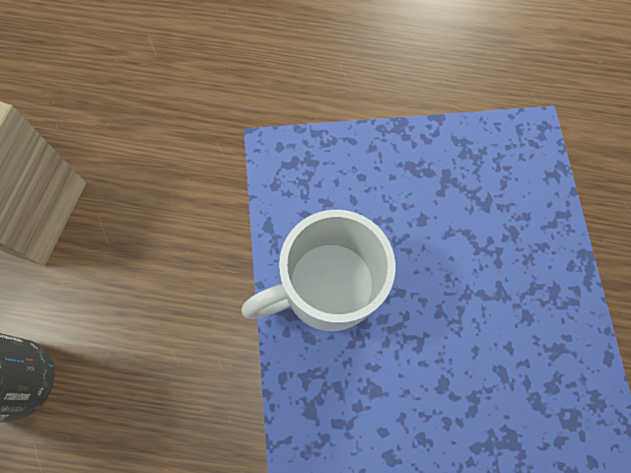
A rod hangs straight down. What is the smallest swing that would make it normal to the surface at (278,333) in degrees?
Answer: 0 deg.
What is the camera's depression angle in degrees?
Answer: 73 deg.
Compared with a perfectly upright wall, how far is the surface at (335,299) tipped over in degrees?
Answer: 90 deg.
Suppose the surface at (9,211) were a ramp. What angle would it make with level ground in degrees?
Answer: 90 deg.
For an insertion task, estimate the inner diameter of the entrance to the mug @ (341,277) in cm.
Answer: 6cm.
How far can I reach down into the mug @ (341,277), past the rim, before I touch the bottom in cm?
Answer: 6cm.
